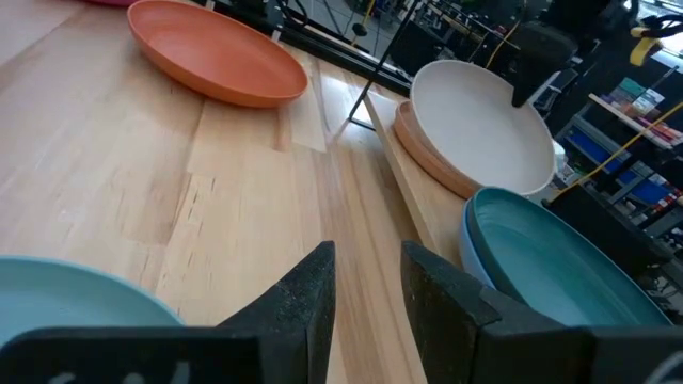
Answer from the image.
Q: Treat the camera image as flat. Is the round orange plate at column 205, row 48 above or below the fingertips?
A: Above
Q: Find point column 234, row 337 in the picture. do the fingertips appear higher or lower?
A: Higher
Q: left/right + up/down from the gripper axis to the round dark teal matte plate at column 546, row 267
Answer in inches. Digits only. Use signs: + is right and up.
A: (+7.2, -4.7)
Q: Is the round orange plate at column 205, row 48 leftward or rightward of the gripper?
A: left
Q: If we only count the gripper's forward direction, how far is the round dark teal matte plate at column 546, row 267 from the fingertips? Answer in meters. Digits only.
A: 0.181
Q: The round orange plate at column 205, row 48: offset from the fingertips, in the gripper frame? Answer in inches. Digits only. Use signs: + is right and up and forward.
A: (-6.7, +2.9, +13.5)
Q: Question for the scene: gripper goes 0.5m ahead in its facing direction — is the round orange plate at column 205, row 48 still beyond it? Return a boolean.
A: False
